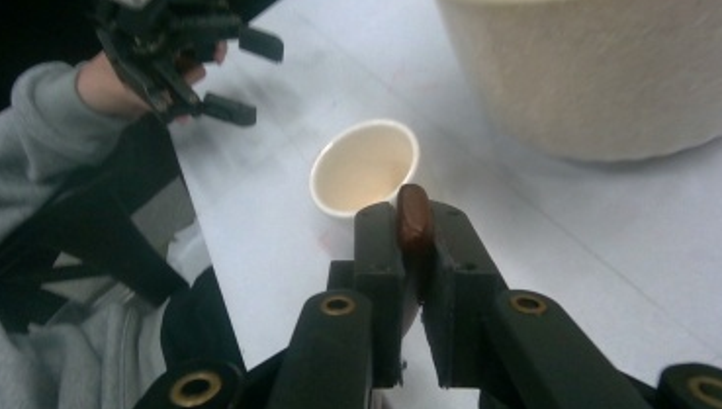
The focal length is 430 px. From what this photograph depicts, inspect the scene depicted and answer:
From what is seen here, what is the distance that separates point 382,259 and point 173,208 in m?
1.55

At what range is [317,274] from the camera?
287 mm

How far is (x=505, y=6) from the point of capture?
162 millimetres

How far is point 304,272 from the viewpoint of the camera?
29.3cm

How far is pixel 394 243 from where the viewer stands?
3.56 inches

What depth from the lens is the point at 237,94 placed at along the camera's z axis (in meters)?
0.46

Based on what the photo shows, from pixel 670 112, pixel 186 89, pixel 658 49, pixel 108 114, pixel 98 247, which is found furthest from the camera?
pixel 98 247

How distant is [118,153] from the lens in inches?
18.59

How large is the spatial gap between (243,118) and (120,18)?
4.37 inches

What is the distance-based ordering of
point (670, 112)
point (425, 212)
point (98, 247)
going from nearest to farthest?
point (425, 212)
point (670, 112)
point (98, 247)

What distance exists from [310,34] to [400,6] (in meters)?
0.10

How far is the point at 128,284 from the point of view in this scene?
0.52m

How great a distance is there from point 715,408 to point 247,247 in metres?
0.31

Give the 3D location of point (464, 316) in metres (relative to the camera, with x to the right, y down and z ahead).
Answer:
(0.019, 0.020, 0.077)

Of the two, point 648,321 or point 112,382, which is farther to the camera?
point 112,382

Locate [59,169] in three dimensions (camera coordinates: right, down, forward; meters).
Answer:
(-0.303, -0.035, 0.432)

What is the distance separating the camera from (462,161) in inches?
11.20

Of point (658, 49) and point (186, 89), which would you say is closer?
point (658, 49)

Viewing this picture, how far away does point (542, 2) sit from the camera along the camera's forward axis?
0.15 m

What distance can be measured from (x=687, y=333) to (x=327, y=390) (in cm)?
19.7

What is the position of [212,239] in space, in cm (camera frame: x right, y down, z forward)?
(-12.3, 2.9, 35.4)

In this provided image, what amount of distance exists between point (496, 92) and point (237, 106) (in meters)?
0.20

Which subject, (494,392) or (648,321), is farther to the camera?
(648,321)
